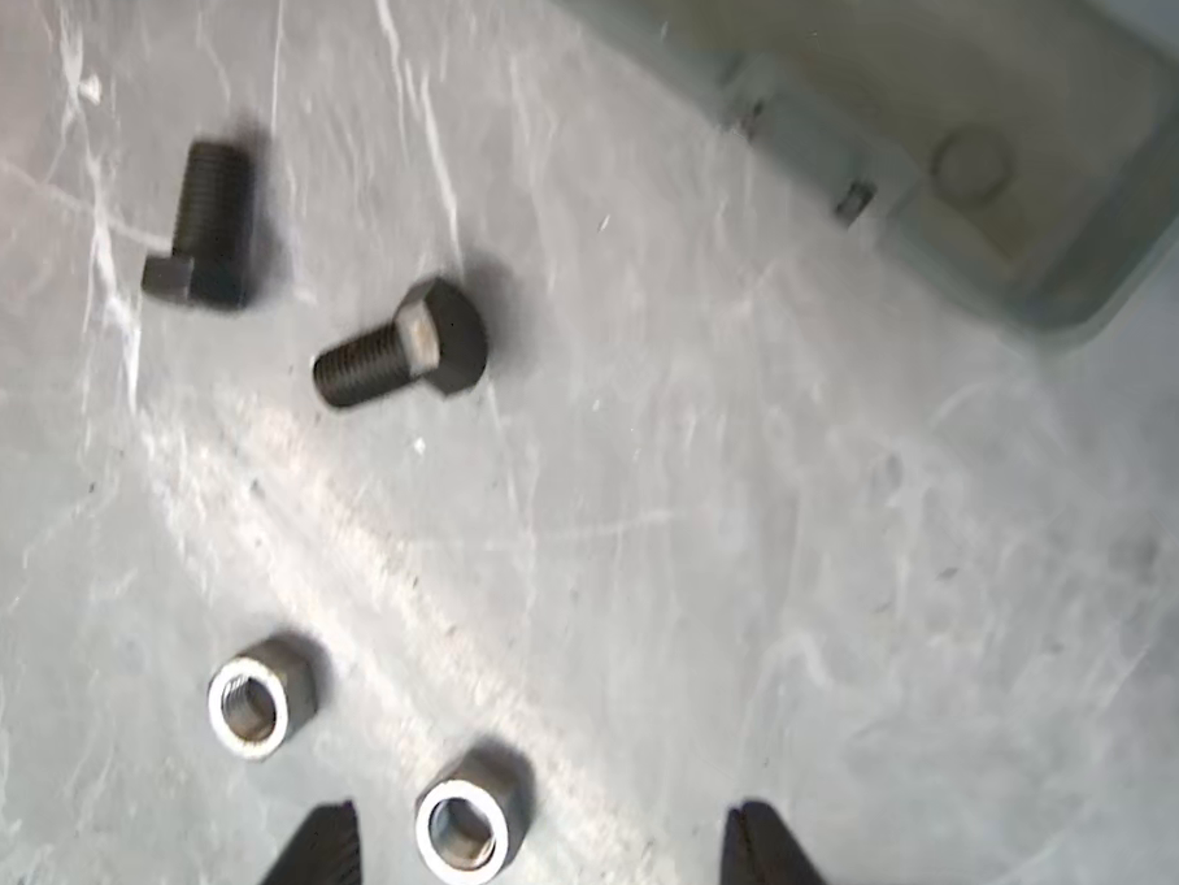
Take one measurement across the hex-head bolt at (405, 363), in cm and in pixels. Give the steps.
Actual size ≈ 3.9 cm
Edges: (347, 407), (477, 310)
Size in the image = √((477 - 347)² + (407 - 310)²) = 162 px
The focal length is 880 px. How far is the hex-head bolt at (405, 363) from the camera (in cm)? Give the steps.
Depth = focal length × actual size / size in the image = 880 × 3.9 / 162 = 21.2 cm
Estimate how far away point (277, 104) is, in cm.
23.4
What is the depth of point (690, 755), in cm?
20.4
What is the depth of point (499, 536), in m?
0.217
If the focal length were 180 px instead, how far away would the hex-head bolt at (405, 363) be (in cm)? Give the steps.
Depth = focal length × actual size / size in the image = 180 × 3.9 / 162 = 4.3 cm
